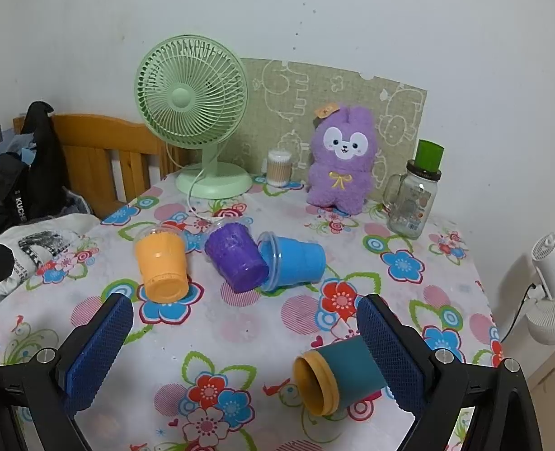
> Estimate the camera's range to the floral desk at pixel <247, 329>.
31 cm.
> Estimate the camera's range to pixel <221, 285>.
36 cm.
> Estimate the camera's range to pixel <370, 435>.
20 cm.
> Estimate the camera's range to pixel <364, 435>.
20 cm.
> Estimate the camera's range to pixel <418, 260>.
45 cm.
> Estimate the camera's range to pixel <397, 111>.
53 cm.
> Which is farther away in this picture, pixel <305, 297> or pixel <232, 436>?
Pixel <305, 297>.
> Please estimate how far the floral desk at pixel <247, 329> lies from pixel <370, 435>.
19 cm.
